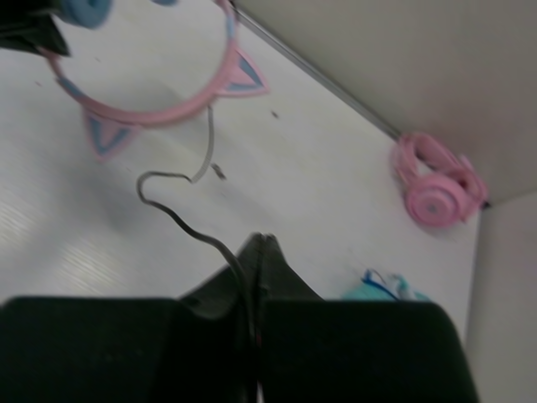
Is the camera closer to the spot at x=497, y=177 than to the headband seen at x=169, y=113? no
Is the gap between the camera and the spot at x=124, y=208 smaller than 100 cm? yes
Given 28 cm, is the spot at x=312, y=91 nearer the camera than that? no
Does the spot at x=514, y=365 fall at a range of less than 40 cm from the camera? no
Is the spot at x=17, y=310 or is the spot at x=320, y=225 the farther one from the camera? the spot at x=320, y=225
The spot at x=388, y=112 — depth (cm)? 72.9 cm
